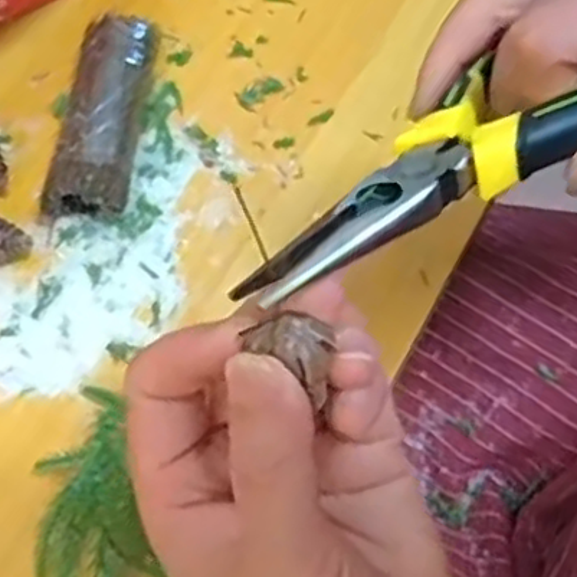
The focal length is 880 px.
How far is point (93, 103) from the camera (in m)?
0.426
